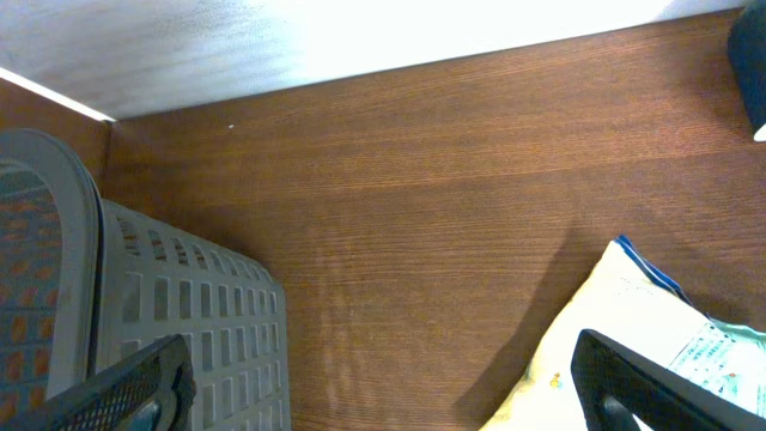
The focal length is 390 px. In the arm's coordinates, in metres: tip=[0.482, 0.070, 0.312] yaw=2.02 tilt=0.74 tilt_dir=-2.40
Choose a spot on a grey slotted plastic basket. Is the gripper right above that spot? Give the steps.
Grey slotted plastic basket: at (184, 287)
Going straight down, the gripper lands at: (463, 323)
Offset right in the picture ≈ -0.188 m
Offset up in the picture ≈ 0.026 m
Picture right, in the arm's axes = (cos(yaw), sin(yaw)) = (cos(2.02), sin(2.02)) = (-0.434, 0.901)
Picture up, in the arm's axes = (-sin(yaw), cos(yaw)) = (-0.901, -0.434)
Move = offset right · picture right + offset up · picture up = -0.188 · (-0.434, 0.901) + 0.026 · (-0.901, -0.434) = (0.058, -0.181) m
Goal = tip + move = (0.482, 0.070) + (0.058, -0.181) = (0.540, -0.111) m
Distance to move = √(0.058² + (-0.181)²) = 0.190 m
Lined up (within 0.02 m)? 0.190 ≥ 0.02, so no
